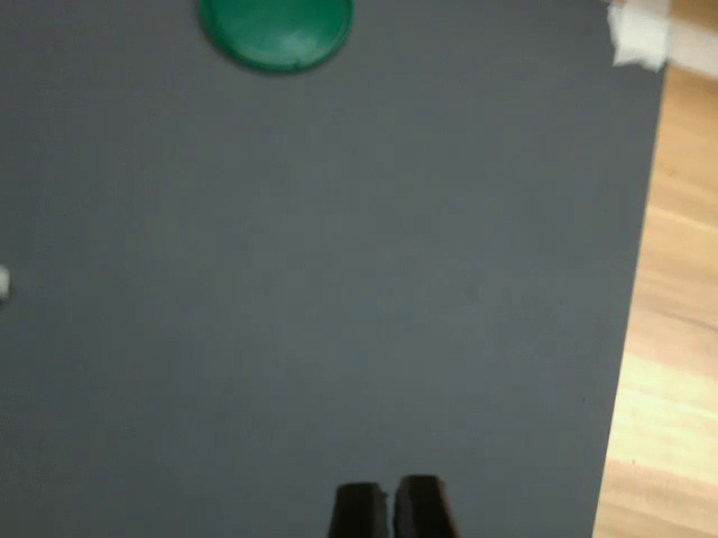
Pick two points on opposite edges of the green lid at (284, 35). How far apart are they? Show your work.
True span: about 7.7 cm
Opposite edges: (210, 35), (346, 35)
Apparent span = 346 - 210 = 136 px
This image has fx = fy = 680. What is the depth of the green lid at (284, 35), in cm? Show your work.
Depth = focal length * true span / apparent span = 680 * 7.7 / 136 = 38.5 cm
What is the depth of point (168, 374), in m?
0.34
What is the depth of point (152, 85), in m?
0.37
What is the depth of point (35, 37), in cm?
37.0
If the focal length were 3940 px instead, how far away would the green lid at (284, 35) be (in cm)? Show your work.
Depth = focal length * true span / apparent span = 3940 * 7.7 / 136 = 223.1 cm
